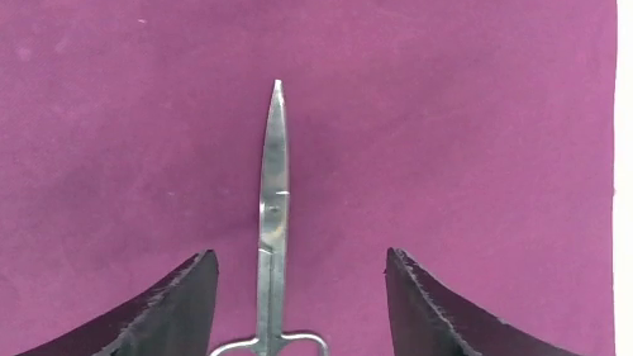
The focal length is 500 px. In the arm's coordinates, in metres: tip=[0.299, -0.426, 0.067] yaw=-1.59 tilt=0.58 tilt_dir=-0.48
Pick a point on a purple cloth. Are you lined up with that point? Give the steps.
Purple cloth: at (112, 15)
Going straight down, the gripper lands at: (273, 202)
Error right in the picture ~ -0.049 m
Error up in the picture ~ 0.069 m
Picture right, in the arm's axes = (cos(yaw), sin(yaw)) = (cos(-1.59), sin(-1.59)) = (-0.019, -1.000)
Picture up, in the arm's axes = (-sin(yaw), cos(yaw)) = (1.000, -0.019)
Move = error right * picture right + error up * picture up = -0.049 * (-0.019, -1.000) + 0.069 * (1.000, -0.019) = (0.070, 0.048) m
New position = tip + move = (0.299, -0.426) + (0.070, 0.048) = (0.369, -0.378) m
Distance to move = sqrt(0.070**2 + 0.048**2) = 0.085 m
Lined up (within 0.02 m)? 0.085 >= 0.02, so no
